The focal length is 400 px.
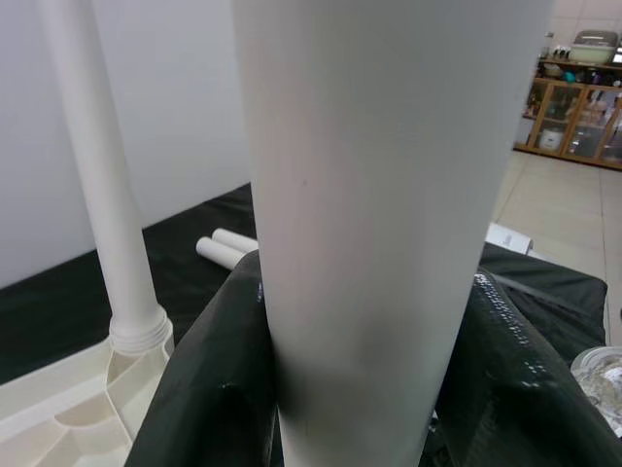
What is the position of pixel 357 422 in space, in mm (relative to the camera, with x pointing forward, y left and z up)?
(65, -7, -32)

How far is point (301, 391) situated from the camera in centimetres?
6.5

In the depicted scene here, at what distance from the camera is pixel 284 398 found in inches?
2.71

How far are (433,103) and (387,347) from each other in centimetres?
3.4

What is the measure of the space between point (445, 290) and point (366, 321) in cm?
1.2

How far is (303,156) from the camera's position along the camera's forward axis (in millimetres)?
51

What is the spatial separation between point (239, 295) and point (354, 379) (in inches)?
0.96

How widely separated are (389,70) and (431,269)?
0.087 feet

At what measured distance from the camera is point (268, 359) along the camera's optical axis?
63 mm

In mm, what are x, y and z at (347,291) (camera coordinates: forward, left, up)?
(54, -5, -8)

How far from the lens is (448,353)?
2.50 inches

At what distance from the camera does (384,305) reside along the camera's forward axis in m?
0.05

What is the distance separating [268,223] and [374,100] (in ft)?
0.07

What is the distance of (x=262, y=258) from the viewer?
0.200 feet

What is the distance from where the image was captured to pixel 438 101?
0.156 feet

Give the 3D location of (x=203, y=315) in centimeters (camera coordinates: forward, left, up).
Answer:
(6.7, 1.9, -1.5)

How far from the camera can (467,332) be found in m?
0.06
